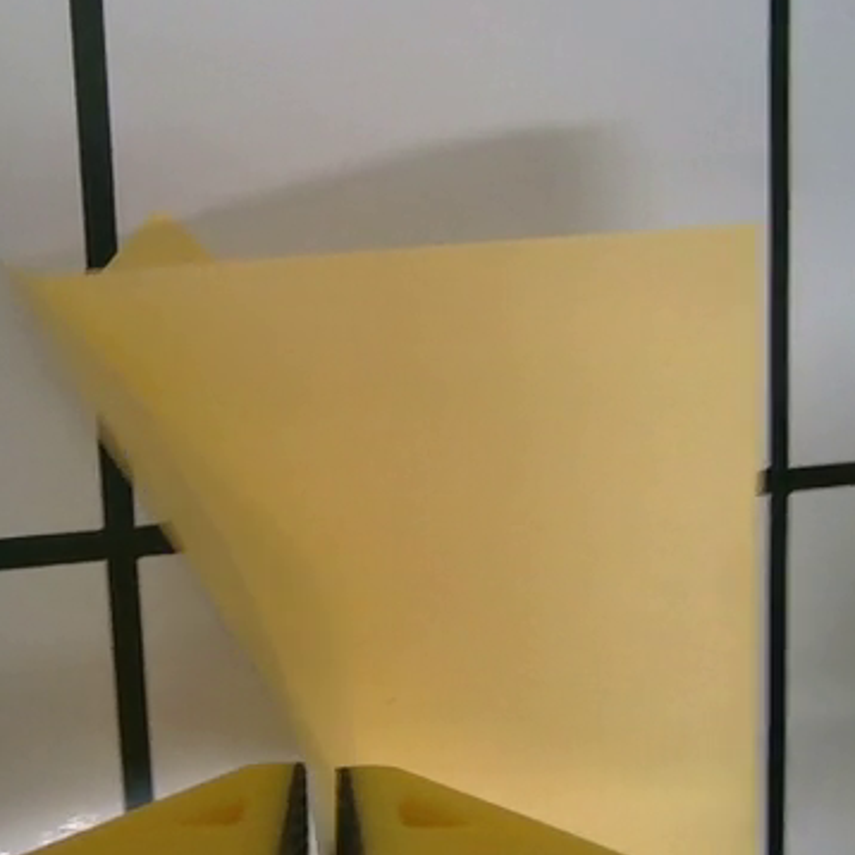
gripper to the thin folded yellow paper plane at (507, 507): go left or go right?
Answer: Right
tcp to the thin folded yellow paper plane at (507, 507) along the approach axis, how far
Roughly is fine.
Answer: 5 cm
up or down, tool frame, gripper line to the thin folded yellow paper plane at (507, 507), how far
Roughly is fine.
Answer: Up by 1 cm
